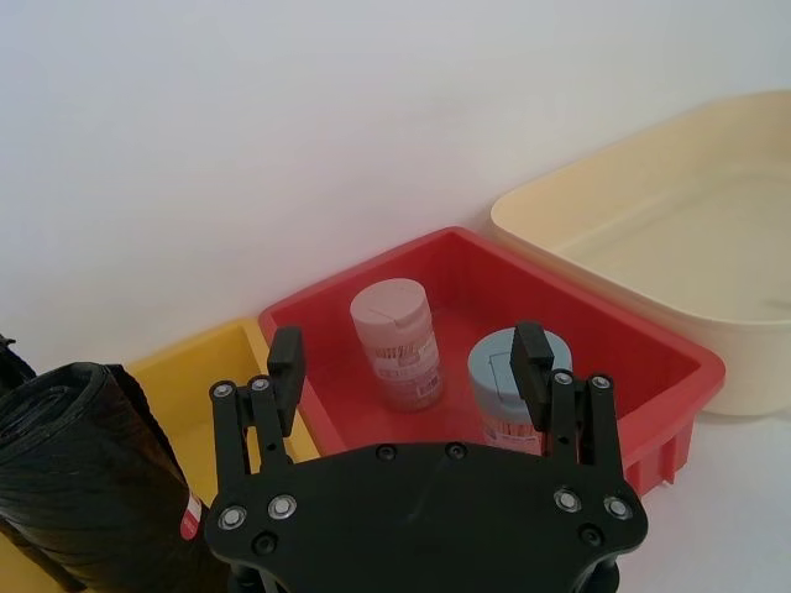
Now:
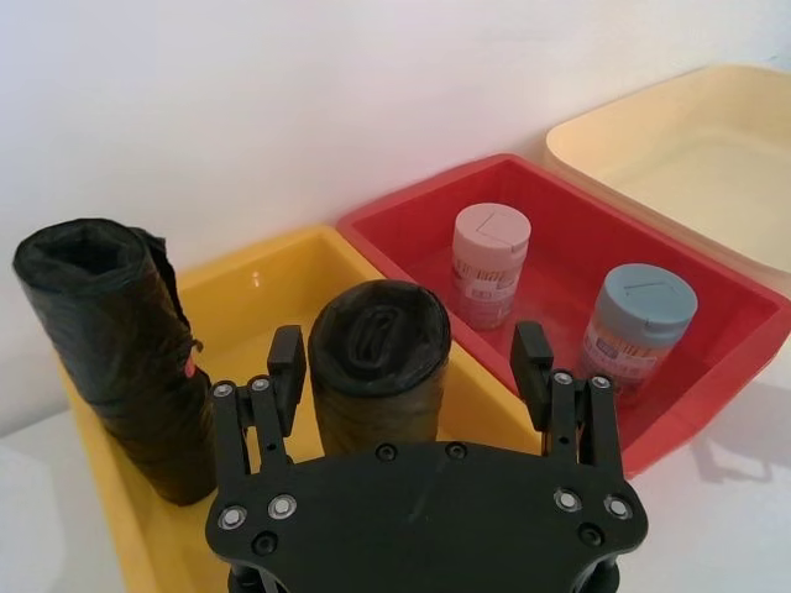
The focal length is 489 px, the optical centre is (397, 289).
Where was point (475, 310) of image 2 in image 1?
[390, 392]
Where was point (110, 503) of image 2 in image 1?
out of view
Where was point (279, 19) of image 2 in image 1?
[171, 145]
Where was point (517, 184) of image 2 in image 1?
[460, 256]
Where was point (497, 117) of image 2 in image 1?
[434, 193]
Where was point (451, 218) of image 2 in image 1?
hidden
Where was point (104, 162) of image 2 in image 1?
[28, 283]
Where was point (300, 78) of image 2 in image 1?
[202, 190]
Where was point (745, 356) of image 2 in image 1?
[633, 428]
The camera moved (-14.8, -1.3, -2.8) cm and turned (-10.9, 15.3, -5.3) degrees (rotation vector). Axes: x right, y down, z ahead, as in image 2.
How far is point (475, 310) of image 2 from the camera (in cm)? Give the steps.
Match in image 1: (390, 392)
Lens distortion: small
Without the rotation = (390, 392) rotated by (10.9, -15.3, 5.3) degrees = (252, 292)
Shift in x = 252 - 475 = -223 px
Pixels from centre = 252 - 397 = -145 px
Depth = (focal length * move right - pixels from centre * move ahead) / shift = (489 * (-14.8) - (-145) * (-2.8)) / (-223) = (-7237.2 - 406) / (-223) = -7643.2 / (-223) = 34.3 cm
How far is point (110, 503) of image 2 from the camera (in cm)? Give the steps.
Match in image 1: out of view, so can't triangulate
Estimated depth ~ 20.3 cm
